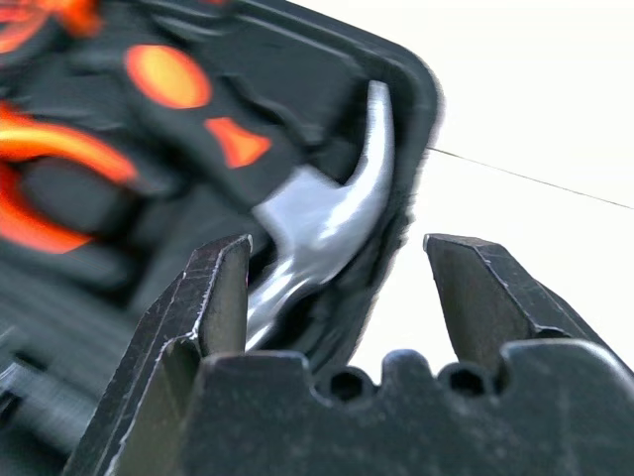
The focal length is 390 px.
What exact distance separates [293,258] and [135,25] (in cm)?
12.0

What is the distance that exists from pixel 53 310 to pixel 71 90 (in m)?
0.085

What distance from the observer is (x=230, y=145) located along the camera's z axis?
0.143 m

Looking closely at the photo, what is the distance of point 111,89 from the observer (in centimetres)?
14.9

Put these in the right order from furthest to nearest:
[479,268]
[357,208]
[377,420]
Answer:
[357,208] > [479,268] > [377,420]

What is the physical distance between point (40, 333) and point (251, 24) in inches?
5.62

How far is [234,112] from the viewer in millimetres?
150

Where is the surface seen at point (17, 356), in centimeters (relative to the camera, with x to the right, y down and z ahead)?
(-10.5, 4.2, 13.7)

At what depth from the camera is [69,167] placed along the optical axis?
0.148m

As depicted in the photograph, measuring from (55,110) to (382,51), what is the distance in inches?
5.04

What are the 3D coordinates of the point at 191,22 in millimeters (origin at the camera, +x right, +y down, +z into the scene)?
(-51, -90, 162)

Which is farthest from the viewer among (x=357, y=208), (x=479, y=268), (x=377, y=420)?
(x=357, y=208)

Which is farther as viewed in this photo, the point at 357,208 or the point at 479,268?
the point at 357,208

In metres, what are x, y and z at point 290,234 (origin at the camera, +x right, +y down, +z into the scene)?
(-0.008, -0.001, 0.132)

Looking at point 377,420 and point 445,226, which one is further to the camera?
point 445,226

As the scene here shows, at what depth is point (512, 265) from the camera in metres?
0.075

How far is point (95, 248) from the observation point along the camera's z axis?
0.463 ft

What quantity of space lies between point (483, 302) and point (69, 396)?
0.447 feet

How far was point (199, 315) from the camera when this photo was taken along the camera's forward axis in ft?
0.211

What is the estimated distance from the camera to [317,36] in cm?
15.4

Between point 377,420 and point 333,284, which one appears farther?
point 333,284

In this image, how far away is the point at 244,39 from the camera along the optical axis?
159mm

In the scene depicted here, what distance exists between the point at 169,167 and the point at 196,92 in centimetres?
3.1
